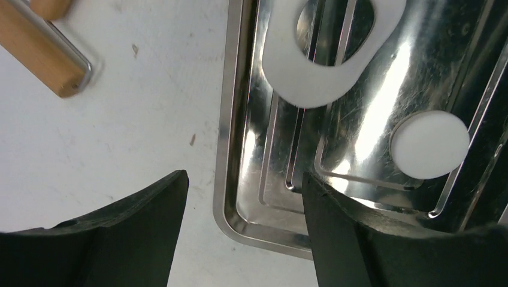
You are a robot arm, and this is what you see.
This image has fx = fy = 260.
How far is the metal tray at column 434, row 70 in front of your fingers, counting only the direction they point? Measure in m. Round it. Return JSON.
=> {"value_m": 0.08}
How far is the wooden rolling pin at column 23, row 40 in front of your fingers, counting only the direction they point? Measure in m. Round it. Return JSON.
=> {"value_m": 0.12}
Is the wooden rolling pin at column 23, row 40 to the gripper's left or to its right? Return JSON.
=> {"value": "left"}
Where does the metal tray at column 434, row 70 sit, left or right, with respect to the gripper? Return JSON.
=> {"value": "right"}
